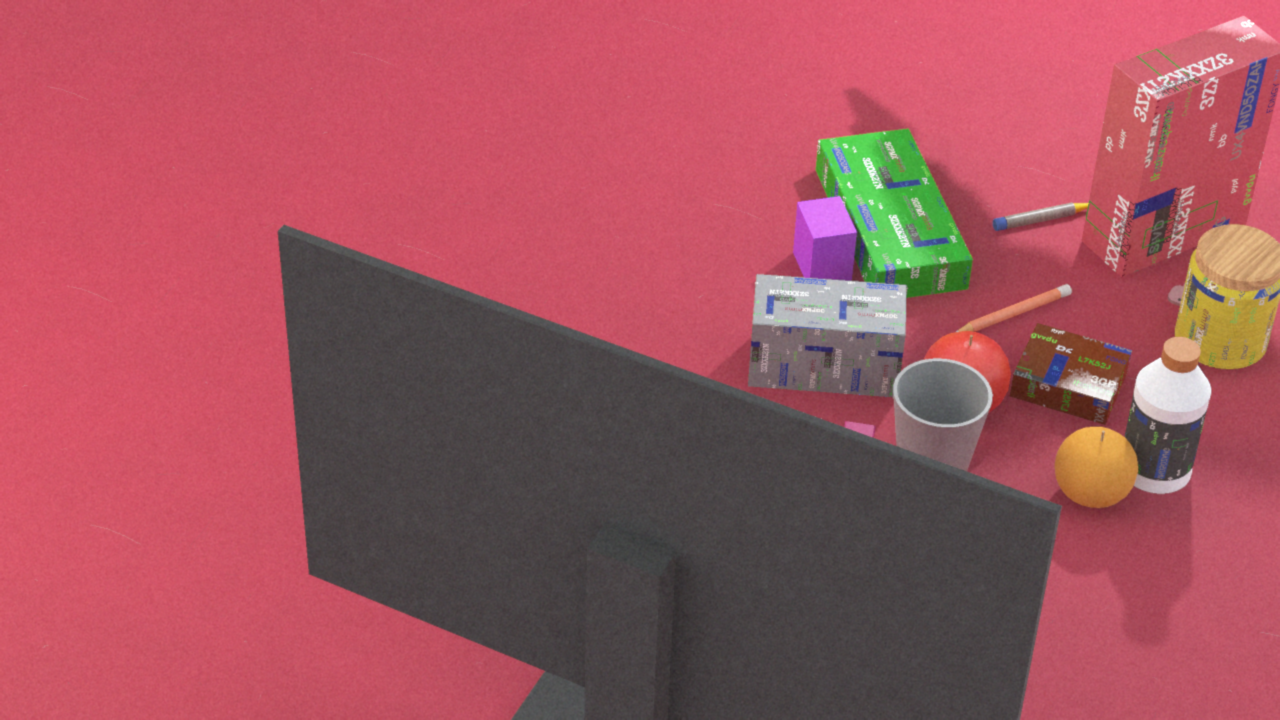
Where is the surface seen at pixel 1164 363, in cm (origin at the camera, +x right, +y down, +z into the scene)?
(43.0, 0.3, 214.8)

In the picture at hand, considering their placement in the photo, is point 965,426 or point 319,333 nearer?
point 319,333

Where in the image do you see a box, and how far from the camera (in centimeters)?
(827, 335), 225.1 centimeters

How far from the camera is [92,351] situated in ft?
7.587

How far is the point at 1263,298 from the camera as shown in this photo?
2.271 metres

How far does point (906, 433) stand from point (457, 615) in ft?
1.451

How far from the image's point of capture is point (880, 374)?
89.64 inches

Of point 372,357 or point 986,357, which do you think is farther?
point 986,357

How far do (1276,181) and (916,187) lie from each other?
36.5 cm

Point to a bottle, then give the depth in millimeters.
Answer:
(1168, 417), 2157 millimeters

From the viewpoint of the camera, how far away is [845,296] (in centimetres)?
227.7

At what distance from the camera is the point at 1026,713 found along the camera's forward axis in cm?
204.0

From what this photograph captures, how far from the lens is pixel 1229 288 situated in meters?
2.267

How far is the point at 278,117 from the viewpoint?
256.2cm

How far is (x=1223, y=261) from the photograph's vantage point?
7.458ft

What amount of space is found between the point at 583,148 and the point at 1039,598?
3.324ft

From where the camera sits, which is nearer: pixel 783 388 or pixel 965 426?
pixel 965 426

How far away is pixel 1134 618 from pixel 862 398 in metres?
0.323

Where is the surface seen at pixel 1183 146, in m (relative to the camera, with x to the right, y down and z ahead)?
(0.486, -0.191, 2.343)
